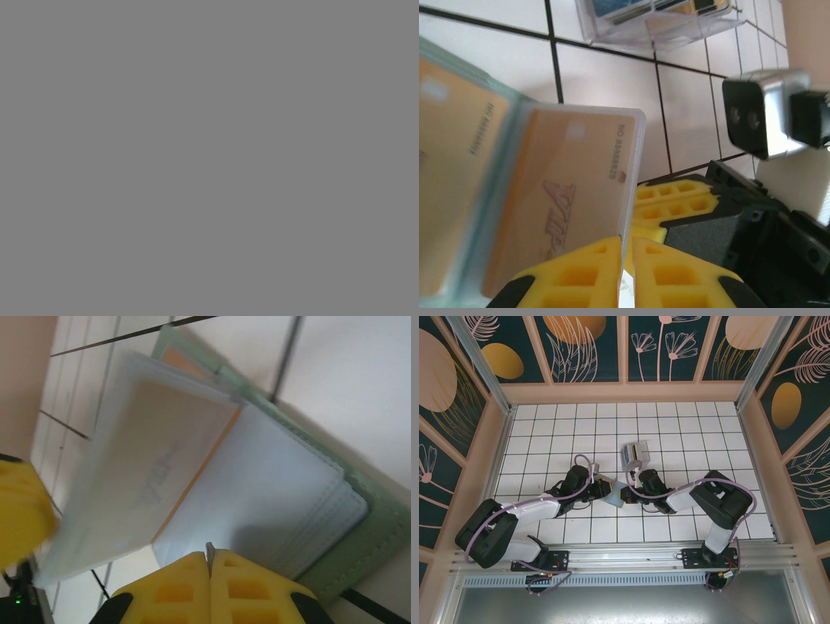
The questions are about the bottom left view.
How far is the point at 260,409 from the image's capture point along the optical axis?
0.341 feet

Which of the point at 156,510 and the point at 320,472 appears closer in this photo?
the point at 320,472

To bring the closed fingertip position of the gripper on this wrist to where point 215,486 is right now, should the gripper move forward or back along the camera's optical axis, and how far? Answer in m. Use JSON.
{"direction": "forward", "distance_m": 0.022}

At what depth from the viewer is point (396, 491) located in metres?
0.071

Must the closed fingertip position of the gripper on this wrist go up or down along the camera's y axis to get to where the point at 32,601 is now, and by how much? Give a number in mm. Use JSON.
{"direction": "down", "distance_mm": 132}

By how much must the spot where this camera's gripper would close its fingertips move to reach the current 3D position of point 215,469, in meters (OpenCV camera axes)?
(0.002, -0.036, 0.022)

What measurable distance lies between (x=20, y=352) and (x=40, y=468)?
256 mm

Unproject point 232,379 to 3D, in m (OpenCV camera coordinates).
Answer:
(0.013, -0.044, 0.120)

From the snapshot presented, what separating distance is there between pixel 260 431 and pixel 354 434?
0.111 feet

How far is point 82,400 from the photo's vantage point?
0.953 ft

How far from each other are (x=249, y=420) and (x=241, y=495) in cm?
3.1

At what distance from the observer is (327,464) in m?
0.084

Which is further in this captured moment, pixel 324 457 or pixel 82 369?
pixel 82 369

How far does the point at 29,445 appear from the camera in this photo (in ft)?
1.738

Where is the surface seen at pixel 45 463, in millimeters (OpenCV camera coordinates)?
(-248, -14, 389)

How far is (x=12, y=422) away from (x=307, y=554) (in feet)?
2.005

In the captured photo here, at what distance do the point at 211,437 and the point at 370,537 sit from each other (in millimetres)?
64

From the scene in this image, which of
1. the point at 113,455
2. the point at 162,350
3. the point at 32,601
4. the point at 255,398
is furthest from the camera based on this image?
the point at 32,601

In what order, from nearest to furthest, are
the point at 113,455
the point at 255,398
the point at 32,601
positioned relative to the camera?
1. the point at 113,455
2. the point at 255,398
3. the point at 32,601

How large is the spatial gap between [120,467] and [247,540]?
57mm

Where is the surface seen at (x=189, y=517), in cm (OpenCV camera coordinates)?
(-0.8, 2.2, 12.4)

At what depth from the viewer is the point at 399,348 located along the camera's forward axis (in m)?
0.075

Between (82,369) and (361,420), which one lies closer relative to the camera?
(361,420)

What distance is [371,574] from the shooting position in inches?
2.88

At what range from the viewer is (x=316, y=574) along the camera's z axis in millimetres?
83

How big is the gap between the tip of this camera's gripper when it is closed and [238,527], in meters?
0.020

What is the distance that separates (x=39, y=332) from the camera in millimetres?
496
